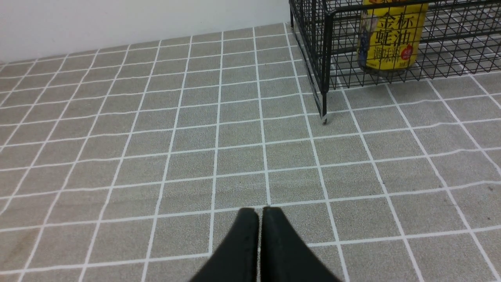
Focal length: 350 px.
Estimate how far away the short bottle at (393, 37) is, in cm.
36.8
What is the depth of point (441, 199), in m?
0.285
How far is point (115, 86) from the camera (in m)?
0.463
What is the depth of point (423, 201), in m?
0.286
